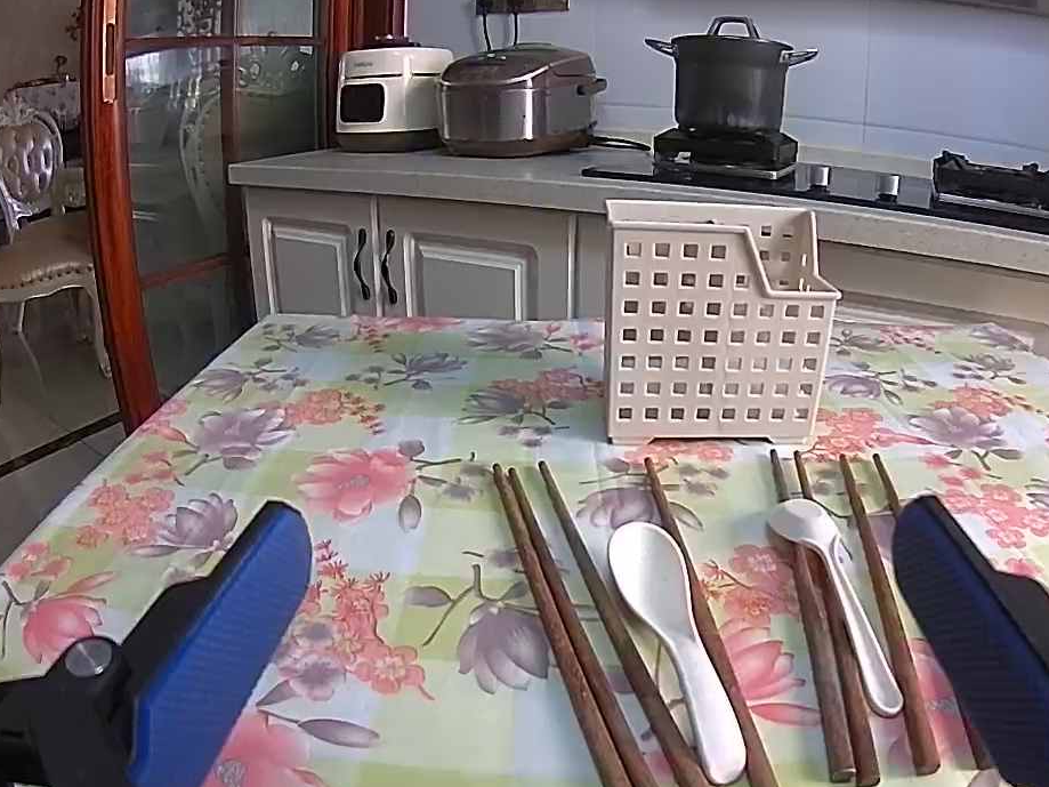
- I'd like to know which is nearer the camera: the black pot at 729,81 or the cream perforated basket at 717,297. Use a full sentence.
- Out of the black pot at 729,81 and the cream perforated basket at 717,297, closest to the camera is the cream perforated basket.
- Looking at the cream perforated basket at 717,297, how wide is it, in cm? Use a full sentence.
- To fit around the cream perforated basket at 717,297, the fingers should spread 14.4 cm.
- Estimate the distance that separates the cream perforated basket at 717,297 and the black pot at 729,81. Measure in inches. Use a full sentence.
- In the real scene, the cream perforated basket at 717,297 and the black pot at 729,81 are separated by 29.8 in, point to point.
